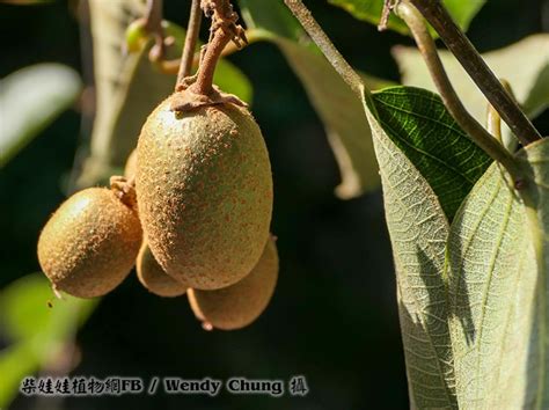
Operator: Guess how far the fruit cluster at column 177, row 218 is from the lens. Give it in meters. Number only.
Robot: 0.298
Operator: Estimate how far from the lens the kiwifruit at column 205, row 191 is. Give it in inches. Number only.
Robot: 11.6
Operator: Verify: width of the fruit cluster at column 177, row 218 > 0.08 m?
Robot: no
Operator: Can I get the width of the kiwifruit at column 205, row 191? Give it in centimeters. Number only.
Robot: 2.5
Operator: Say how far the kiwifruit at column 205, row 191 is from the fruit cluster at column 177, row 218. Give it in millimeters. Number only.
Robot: 8
